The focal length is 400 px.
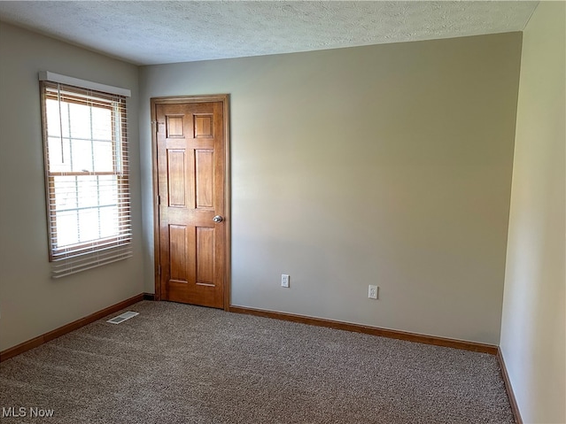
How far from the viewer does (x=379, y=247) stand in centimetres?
335

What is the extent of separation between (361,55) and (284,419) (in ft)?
8.84

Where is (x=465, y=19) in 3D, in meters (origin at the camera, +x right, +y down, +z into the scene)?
(1.17, -1.24, 2.59)

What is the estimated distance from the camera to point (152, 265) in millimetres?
4241

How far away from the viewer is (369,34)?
293cm

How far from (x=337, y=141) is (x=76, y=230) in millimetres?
2336

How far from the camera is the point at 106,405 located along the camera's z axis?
94.6 inches

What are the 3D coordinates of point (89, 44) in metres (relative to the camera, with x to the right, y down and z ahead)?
(-1.57, -1.36, 3.29)

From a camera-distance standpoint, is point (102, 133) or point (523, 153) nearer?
point (523, 153)

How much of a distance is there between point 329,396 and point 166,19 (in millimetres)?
2655

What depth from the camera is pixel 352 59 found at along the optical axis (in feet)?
10.8

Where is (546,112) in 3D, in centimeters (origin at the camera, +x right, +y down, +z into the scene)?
(137, -51, 210)

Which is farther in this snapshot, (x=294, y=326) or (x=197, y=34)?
(x=294, y=326)

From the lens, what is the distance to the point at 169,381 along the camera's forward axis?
8.76ft

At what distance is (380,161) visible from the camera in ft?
10.7

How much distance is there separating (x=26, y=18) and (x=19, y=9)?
17 cm

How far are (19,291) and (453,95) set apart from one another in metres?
3.55

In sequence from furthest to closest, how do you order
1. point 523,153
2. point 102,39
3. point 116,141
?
point 116,141 → point 102,39 → point 523,153

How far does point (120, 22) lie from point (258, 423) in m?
2.70

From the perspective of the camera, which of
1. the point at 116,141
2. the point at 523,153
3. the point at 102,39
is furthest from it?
the point at 116,141

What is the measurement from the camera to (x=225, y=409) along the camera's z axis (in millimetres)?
2384

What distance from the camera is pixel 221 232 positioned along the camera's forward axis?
12.8 feet
